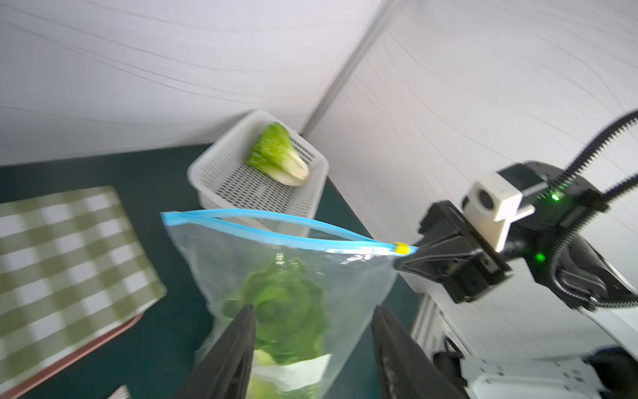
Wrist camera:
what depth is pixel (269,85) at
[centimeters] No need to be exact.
61 cm from the camera.

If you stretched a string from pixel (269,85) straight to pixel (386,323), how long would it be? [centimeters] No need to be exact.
roughly 64 cm

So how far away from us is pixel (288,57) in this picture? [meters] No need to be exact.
0.58 m, roughly.

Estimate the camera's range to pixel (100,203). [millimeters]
Its depth is about 384 mm.

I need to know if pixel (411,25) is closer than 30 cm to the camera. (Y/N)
N

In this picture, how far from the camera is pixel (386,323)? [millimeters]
82 mm from the camera.

